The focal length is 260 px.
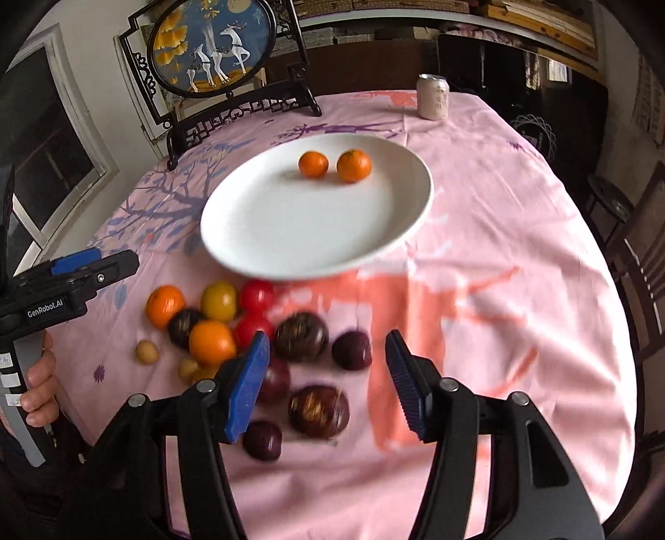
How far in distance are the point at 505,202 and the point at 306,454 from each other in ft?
1.01

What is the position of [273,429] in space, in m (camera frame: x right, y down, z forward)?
(-0.035, 0.100, 0.136)

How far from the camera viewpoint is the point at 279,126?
1.598 feet

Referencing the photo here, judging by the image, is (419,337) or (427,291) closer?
(419,337)

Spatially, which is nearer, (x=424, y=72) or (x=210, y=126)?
(x=210, y=126)

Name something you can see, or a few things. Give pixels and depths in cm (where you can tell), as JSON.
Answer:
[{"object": "white plate", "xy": [290, 233], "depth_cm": 25.7}, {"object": "black stand", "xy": [215, 54]}, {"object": "drink can", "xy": [433, 96], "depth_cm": 36.4}, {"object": "yellow fruit", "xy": [219, 301], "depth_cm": 19.4}]

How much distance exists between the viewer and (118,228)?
0.39 m

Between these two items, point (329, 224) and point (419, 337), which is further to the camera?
point (329, 224)

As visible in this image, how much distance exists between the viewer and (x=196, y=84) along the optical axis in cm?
41.7

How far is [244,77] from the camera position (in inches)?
17.54

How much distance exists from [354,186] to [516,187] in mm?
209

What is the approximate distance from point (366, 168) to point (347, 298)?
0.15 metres

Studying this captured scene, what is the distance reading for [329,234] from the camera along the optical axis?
0.25 meters

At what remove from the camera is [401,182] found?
0.27 meters

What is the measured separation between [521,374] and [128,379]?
0.35 m

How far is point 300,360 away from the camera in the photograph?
0.17 metres

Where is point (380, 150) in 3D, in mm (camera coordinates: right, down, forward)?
(66, -153, 297)

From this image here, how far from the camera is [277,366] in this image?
0.15 metres
